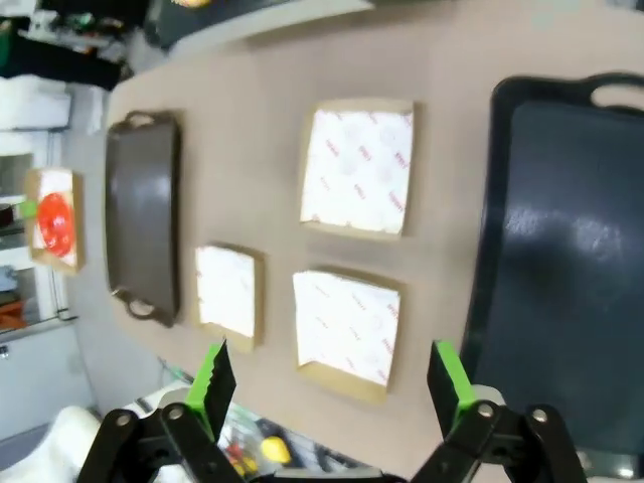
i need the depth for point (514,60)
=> about 11.4 in
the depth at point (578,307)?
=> about 11.5 in
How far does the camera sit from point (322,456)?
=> about 26.4 in
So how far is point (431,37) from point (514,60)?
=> about 3.6 in
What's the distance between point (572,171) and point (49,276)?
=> about 165.3 in
